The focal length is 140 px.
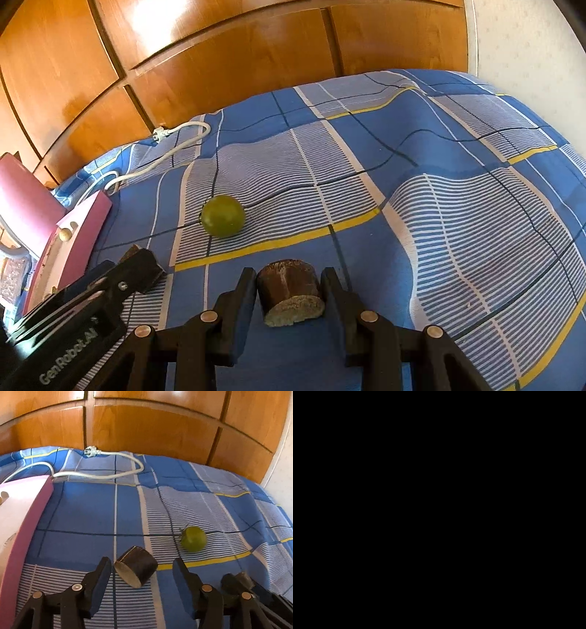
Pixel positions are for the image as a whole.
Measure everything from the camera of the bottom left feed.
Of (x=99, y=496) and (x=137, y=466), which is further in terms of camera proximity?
(x=137, y=466)

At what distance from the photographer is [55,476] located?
0.195 metres

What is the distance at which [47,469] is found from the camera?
0.263 m

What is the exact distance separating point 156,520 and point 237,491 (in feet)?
0.906

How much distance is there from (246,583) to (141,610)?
0.378ft

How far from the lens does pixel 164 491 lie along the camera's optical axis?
252 millimetres

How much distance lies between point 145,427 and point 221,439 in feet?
0.819

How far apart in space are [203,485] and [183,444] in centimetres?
16.0

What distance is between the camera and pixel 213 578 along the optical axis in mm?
139

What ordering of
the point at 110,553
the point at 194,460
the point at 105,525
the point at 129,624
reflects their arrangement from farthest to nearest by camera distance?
the point at 194,460
the point at 105,525
the point at 110,553
the point at 129,624

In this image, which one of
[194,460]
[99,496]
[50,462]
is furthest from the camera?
[194,460]

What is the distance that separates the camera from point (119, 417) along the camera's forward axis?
0.303 meters

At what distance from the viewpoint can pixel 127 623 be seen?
93mm

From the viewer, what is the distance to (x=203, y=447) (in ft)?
1.287

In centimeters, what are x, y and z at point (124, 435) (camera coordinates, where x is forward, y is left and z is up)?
(33.8, 5.8, 20.1)

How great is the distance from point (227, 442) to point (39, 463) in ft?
1.858

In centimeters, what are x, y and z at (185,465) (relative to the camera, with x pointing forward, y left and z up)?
(36.1, -10.6, 12.3)

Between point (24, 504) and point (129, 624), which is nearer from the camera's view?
point (129, 624)

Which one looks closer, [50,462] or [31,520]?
[31,520]

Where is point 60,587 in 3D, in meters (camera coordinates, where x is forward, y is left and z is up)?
(0.104, 0.085, -0.075)

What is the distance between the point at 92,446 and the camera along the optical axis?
328mm

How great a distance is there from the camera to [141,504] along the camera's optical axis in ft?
0.696

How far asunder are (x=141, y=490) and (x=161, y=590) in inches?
6.37
